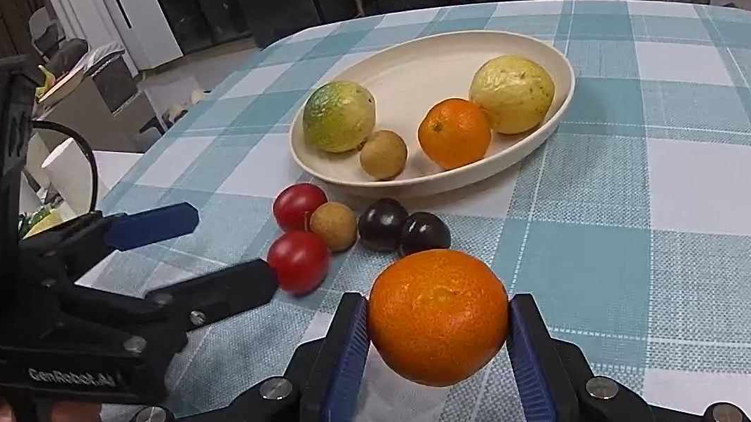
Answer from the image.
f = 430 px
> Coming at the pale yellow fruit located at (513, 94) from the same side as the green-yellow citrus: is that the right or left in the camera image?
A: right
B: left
B
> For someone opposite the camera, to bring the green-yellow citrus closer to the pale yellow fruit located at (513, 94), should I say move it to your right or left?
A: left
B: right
A
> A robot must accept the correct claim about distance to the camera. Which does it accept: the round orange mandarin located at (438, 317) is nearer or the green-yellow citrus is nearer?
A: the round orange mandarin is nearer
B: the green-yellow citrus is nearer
A
